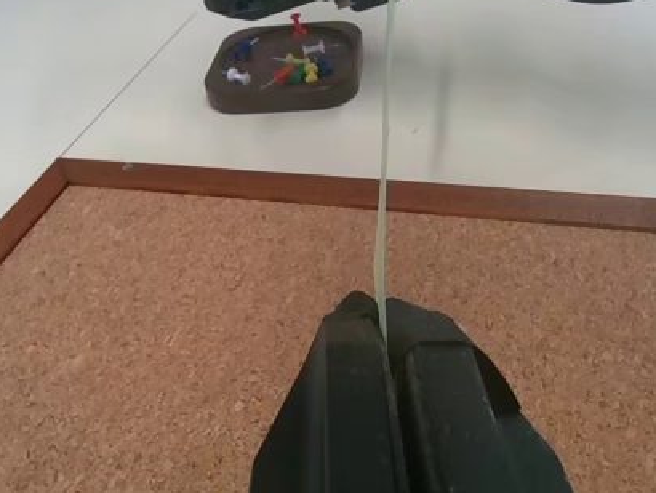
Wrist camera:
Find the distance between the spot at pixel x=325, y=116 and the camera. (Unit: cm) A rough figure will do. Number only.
34
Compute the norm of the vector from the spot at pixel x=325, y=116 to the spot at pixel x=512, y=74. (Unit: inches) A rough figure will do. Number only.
4
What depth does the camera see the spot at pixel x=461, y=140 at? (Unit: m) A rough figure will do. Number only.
0.31
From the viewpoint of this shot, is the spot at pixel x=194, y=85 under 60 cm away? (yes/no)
yes
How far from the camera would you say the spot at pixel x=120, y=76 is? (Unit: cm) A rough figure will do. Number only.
42
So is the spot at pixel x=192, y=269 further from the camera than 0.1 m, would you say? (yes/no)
yes
